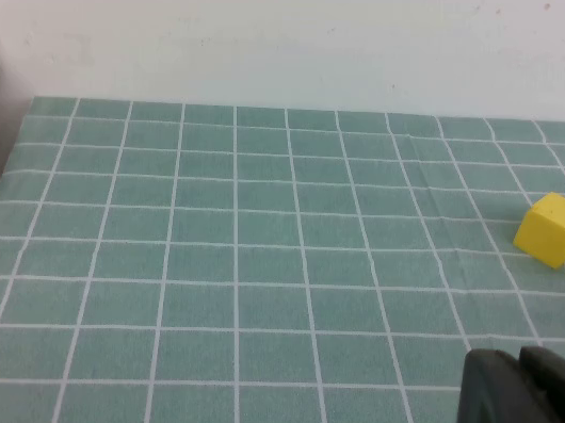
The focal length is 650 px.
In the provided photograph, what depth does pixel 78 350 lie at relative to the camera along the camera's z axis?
375 millimetres

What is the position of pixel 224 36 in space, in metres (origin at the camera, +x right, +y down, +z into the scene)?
(-0.052, -0.157, 0.588)

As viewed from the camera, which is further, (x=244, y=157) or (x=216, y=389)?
(x=244, y=157)

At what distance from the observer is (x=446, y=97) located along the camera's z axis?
64.4 cm

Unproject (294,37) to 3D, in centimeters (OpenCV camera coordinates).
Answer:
(1.1, -15.7, 59.4)

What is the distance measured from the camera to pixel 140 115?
59.7 cm

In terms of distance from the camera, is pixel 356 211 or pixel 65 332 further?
pixel 356 211

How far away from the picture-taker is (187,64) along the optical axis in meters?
0.602

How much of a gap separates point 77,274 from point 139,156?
0.150 m

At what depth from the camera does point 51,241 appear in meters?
0.448

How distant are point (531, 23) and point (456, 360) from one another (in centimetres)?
35.5

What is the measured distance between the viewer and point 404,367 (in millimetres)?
390

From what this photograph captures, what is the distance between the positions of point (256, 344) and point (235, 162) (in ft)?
0.667

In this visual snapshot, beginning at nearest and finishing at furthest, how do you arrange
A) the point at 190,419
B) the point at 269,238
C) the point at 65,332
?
the point at 190,419, the point at 65,332, the point at 269,238

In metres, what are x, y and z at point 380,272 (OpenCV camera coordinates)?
(0.069, 0.043, 0.457)

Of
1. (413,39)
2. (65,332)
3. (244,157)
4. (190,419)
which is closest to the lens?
(190,419)

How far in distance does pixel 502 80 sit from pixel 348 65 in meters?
0.152

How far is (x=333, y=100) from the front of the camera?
0.637 metres

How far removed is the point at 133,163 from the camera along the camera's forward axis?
0.534m

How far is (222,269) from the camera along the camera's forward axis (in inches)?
17.43

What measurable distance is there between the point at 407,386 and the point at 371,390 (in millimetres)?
22

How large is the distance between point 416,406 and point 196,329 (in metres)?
0.137

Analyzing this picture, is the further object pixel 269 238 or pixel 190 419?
pixel 269 238
